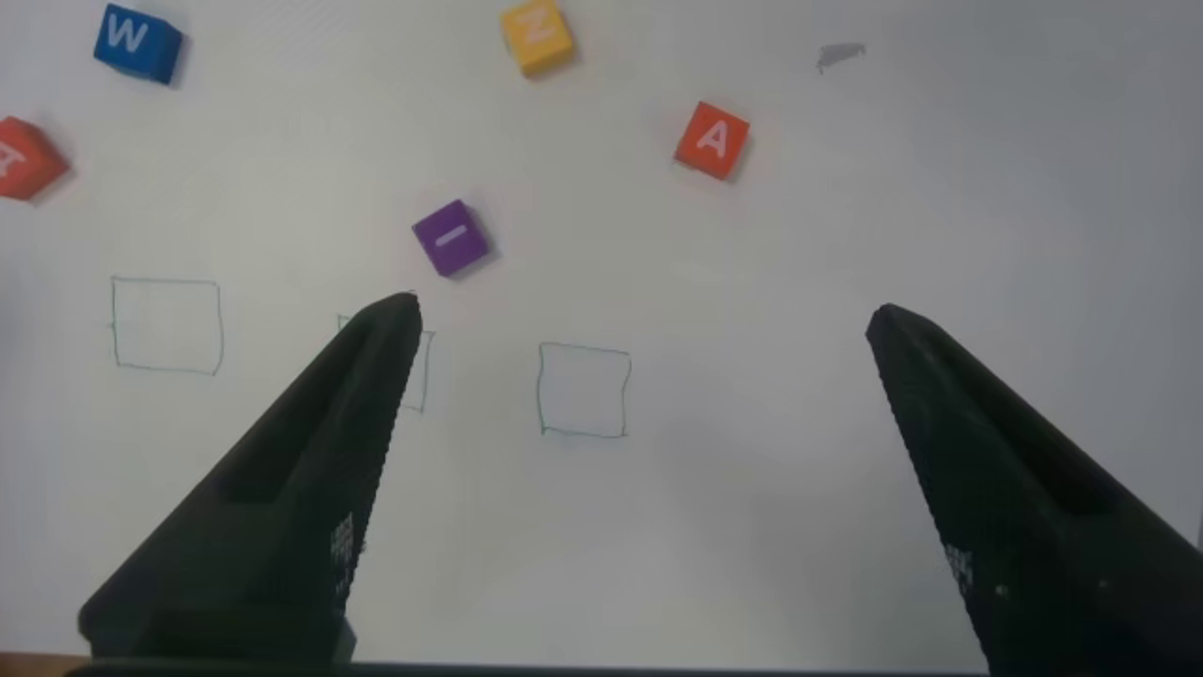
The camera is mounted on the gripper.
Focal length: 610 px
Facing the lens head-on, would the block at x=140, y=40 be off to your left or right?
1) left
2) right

2) right

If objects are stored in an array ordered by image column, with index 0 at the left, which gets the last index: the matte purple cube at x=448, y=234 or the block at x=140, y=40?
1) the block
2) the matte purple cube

2) the matte purple cube

